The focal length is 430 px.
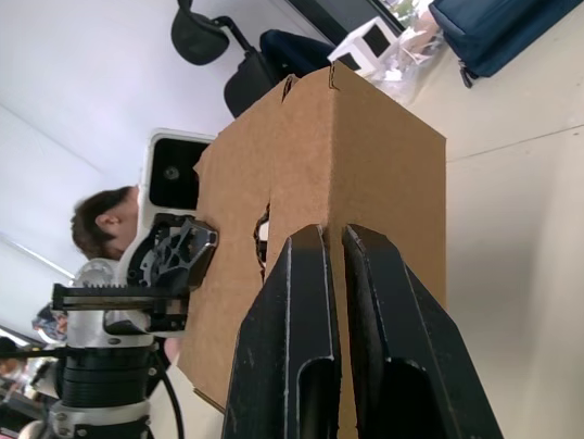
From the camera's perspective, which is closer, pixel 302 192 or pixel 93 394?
pixel 302 192

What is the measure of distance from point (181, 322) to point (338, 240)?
128 mm

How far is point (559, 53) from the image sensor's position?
32.5 cm

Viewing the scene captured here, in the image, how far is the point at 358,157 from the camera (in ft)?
0.38

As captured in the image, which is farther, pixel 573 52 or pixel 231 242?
pixel 573 52

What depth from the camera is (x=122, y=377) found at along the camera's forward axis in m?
0.29

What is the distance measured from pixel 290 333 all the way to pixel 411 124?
0.10m

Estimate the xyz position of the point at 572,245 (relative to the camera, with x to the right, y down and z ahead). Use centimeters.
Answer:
(14.9, 1.4, 21.7)

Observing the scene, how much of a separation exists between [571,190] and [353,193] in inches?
7.57

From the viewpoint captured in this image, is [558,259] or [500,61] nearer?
[558,259]

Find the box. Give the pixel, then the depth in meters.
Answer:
(321,154), 0.112 meters

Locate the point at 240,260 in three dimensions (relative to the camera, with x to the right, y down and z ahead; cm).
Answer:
(-1.8, 1.4, 15.3)

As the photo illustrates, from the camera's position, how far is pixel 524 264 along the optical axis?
23.6 cm

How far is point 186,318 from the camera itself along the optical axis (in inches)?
8.09

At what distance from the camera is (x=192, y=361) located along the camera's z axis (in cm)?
17.1

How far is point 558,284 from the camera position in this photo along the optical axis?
21.2 centimetres

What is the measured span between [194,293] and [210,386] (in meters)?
0.05

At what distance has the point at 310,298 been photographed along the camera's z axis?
68 millimetres
